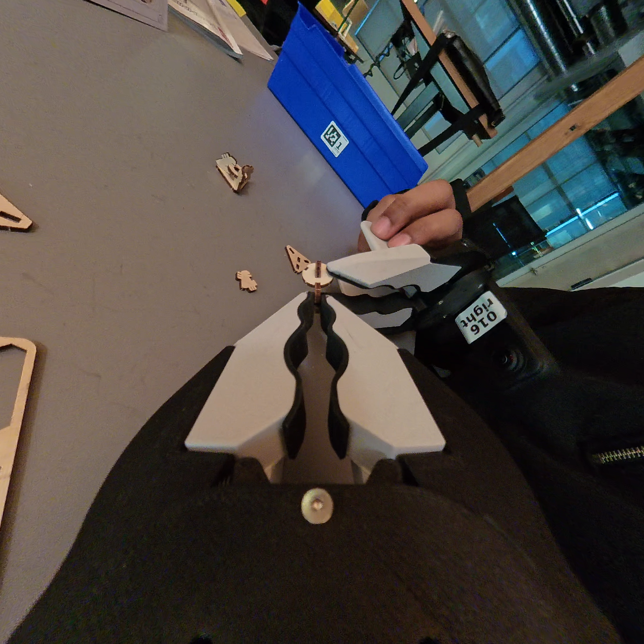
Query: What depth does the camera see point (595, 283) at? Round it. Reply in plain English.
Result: It's 95 inches away.
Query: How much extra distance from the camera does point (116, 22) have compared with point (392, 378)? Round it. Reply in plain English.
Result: Approximately 6 inches.
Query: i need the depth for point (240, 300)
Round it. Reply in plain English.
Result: 7 inches.
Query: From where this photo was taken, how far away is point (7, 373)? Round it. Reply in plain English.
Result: Close to 4 inches.
